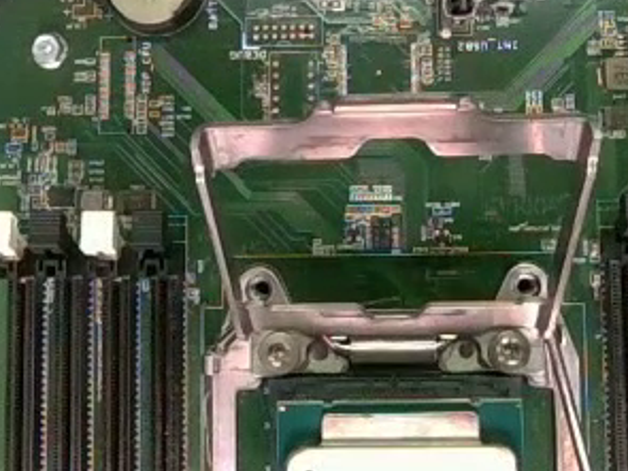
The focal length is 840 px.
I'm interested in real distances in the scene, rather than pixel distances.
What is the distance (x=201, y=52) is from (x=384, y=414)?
0.09 m

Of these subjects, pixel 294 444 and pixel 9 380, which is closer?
pixel 294 444

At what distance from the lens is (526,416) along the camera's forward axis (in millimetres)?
161

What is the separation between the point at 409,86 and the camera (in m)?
0.18

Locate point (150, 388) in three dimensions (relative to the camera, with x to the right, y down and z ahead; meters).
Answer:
(-0.034, 0.032, 0.181)

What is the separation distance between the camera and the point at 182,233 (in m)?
0.18

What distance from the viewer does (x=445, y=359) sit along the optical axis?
0.553 ft

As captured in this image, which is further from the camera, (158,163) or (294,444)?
(158,163)

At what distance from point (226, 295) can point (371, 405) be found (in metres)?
0.04

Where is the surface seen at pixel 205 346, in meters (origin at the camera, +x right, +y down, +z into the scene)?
(-0.023, 0.023, 0.180)

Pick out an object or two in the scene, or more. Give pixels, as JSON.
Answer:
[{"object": "cpu cover", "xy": [392, 139]}]

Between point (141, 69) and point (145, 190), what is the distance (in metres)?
0.03

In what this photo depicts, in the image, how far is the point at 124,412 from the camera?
181 millimetres

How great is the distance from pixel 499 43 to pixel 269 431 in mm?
92

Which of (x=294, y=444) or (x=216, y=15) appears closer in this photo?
(x=294, y=444)

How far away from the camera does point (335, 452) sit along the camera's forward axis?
150 millimetres

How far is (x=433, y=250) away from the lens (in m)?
0.18

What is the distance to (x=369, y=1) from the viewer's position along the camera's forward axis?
179mm
